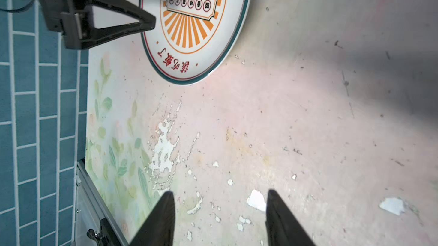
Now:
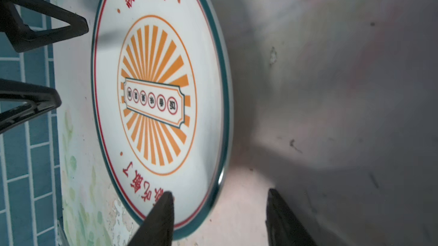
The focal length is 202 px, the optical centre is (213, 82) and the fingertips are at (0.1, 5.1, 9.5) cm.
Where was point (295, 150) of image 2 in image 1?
[337, 47]
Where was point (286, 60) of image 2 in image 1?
out of view
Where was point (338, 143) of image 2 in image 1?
[369, 38]
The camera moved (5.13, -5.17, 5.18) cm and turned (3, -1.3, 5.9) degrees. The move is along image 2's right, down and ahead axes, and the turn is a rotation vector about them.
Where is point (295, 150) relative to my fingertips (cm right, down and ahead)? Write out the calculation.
Match in image 1: (337, 47)
Lens distortion: small, but non-square pixels can throw off triangulation
Estimated depth ≈ 8.7 cm
Right of the camera ≈ 3.5 cm
Down from the camera ≈ 2.7 cm
From the fingertips = (right, down, depth) - fingertips = (3.5, 2.7, 8.7) - (0.1, 5.1, 9.5) = (3.4, -2.4, -0.8) cm
Is that point where the fingertips would close? no
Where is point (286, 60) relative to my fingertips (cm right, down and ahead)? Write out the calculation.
Match in image 1: out of view, so can't triangulate
Estimated depth ≈ 8.7 cm
Right of the camera = (x - centre x) * depth / focal length = (286 - 213) * 8.7 / 202 = 3.1 cm
Down from the camera = (y - centre y) * depth / focal length = (60 - 82) * 8.7 / 202 = -0.9 cm
From the fingertips = (right, down, depth) - fingertips = (3.1, -0.9, 8.7) - (0.1, 5.1, 9.5) = (3.0, -6.0, -0.8) cm
Is that point where the fingertips would close? no
